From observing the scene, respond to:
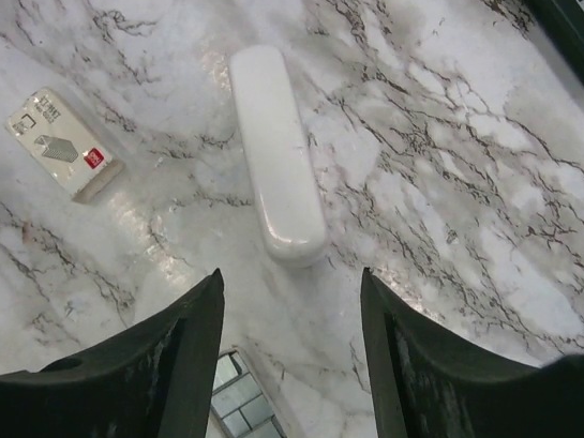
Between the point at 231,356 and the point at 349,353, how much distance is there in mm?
62

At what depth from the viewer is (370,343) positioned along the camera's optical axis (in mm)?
126

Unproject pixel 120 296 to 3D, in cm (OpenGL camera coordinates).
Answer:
(-9.2, -4.2, -22.9)

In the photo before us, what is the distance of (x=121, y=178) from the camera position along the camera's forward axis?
0.765 feet

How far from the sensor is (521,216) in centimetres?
22.0

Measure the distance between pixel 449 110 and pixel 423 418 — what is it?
0.638 ft

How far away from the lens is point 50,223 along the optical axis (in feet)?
0.767

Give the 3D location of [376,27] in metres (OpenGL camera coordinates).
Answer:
(0.047, 0.105, -0.231)

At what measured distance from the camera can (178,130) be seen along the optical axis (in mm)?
233

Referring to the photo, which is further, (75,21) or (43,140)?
(75,21)

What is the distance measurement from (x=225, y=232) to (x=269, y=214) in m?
0.060

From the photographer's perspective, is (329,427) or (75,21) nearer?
(329,427)

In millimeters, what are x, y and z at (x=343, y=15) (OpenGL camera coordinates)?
(28, 112, -233)

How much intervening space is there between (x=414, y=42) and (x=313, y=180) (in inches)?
4.40

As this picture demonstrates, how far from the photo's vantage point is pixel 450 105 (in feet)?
0.742

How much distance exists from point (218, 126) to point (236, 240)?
0.063m

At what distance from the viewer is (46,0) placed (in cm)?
24.2

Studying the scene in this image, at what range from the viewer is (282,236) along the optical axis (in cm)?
17.2

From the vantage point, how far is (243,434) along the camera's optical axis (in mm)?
211

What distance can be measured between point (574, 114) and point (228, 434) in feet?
0.824
